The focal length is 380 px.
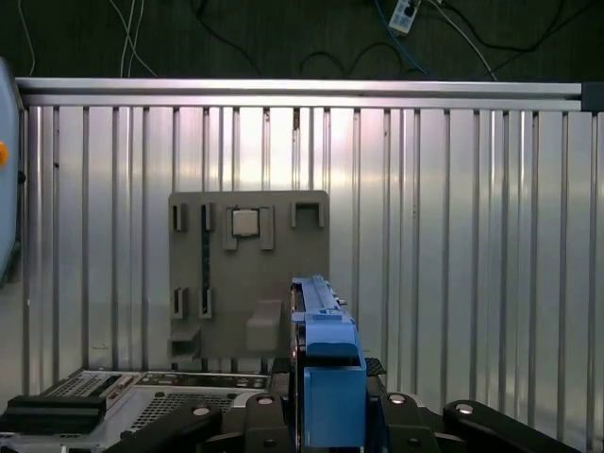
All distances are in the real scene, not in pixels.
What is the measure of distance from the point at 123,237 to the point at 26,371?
224mm

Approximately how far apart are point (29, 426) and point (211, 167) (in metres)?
0.33

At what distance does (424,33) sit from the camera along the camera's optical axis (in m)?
1.34

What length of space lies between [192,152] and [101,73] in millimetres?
1126

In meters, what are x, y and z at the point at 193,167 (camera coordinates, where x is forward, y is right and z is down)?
(0.497, -0.140, -0.084)

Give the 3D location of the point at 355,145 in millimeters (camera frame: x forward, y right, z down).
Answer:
(501, 74, -114)

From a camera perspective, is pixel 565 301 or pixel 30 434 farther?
pixel 565 301

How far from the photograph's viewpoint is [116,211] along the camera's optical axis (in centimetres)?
49.7

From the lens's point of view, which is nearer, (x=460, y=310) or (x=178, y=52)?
(x=460, y=310)

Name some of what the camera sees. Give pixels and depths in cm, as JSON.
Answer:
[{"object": "small square chip", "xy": [245, 224], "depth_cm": 48.0}, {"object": "grey fixture plate", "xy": [250, 273], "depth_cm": 48.9}, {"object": "blue bracket", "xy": [332, 377], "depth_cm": 12.4}]

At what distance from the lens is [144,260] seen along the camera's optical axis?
49.7 centimetres

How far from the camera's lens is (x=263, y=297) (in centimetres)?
49.0

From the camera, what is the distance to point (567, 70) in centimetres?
136.2

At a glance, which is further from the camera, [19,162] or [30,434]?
[19,162]

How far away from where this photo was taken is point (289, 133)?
497 millimetres

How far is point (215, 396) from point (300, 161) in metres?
0.30

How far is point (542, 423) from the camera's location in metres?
0.50

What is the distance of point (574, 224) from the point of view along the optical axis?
498 millimetres
